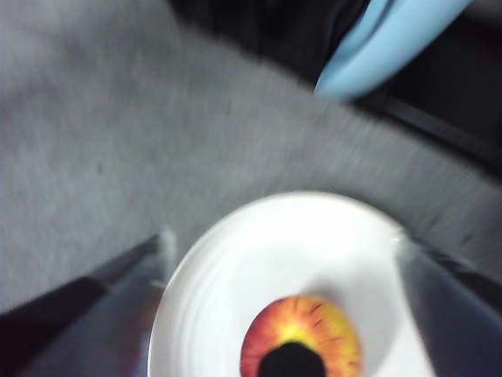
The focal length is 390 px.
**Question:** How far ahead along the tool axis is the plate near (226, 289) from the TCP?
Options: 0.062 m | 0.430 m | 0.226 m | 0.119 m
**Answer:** 0.119 m

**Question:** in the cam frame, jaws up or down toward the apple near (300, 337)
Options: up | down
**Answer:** down

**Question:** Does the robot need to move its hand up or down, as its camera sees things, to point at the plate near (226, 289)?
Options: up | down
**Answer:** down

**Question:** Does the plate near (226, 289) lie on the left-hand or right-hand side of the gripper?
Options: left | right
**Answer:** left

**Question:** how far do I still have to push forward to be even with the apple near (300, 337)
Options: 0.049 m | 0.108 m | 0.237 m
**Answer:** 0.049 m

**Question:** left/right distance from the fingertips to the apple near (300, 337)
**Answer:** Right: 0.008 m.

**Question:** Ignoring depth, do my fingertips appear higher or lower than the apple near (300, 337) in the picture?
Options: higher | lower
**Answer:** higher

